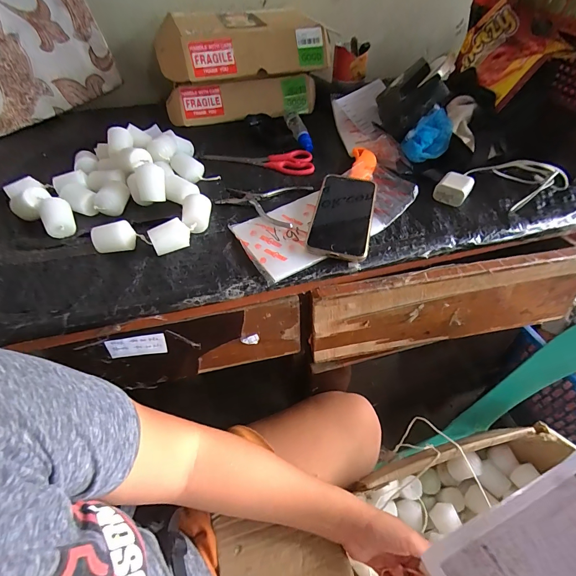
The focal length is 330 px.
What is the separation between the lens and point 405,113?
56.8cm

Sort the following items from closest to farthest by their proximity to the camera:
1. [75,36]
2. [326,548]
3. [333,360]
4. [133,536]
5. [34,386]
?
1. [34,386]
2. [133,536]
3. [326,548]
4. [333,360]
5. [75,36]

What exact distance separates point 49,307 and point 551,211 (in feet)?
2.198

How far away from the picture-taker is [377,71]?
0.922 metres

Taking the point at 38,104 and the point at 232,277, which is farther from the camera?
the point at 38,104

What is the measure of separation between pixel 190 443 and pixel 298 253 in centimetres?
24.8

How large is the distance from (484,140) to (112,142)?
596 millimetres

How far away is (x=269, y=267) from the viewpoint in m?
0.411

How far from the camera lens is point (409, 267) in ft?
1.531

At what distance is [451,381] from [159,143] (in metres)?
0.742

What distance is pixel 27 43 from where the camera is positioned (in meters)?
0.590

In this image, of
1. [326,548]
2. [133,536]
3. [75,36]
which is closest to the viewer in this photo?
[133,536]

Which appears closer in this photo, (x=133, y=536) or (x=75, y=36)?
(x=133, y=536)

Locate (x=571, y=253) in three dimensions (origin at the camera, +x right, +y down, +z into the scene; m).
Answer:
(0.393, -0.048, 0.465)

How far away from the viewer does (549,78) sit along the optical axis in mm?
555

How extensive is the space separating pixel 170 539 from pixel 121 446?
160 mm

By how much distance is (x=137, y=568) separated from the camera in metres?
0.241

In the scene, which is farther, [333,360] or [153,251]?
[333,360]

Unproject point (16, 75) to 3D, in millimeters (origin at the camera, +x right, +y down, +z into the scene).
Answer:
(-503, -394, 620)

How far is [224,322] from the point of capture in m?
0.431

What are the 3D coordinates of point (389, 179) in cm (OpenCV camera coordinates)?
(15.4, -16.5, 50.9)

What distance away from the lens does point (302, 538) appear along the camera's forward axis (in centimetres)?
39.4

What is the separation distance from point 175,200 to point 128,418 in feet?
1.076
